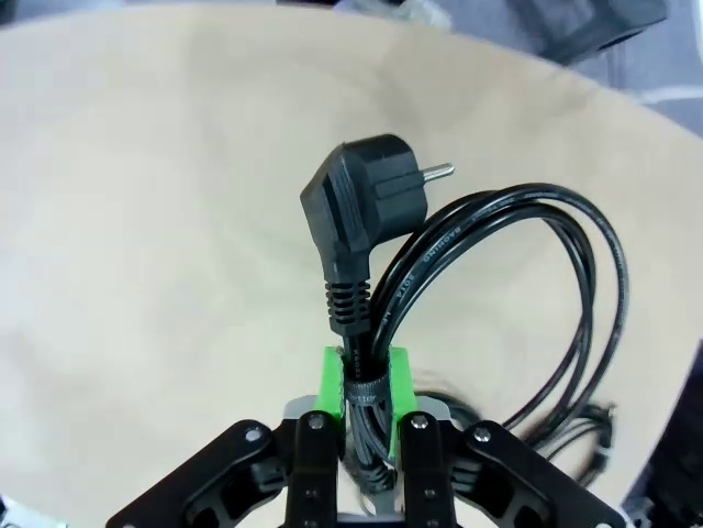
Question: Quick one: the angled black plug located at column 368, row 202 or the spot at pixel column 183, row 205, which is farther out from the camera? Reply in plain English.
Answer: That would be the spot at pixel column 183, row 205.

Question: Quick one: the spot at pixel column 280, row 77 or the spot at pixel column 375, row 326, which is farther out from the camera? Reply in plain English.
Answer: That would be the spot at pixel column 280, row 77.

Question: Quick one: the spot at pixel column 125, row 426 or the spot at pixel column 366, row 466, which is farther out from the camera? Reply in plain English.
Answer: That would be the spot at pixel column 125, row 426.

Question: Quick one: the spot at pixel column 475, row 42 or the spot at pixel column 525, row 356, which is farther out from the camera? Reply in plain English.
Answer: That would be the spot at pixel column 525, row 356.

